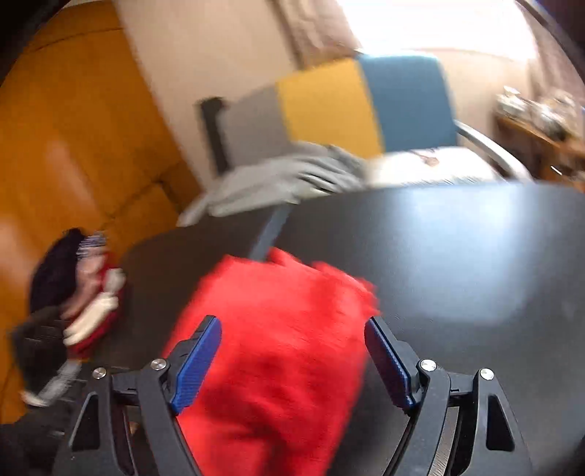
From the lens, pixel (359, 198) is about 46 centimeters away.
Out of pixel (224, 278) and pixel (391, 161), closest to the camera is pixel (224, 278).
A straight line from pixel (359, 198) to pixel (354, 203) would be 2 centimeters long.
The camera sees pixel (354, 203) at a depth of 45 centimeters.
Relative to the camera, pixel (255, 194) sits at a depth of 83 centimeters.
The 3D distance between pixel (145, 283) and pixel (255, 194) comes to 51 centimeters.
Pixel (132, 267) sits 70 centimeters from the camera.
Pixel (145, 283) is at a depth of 55 centimeters.
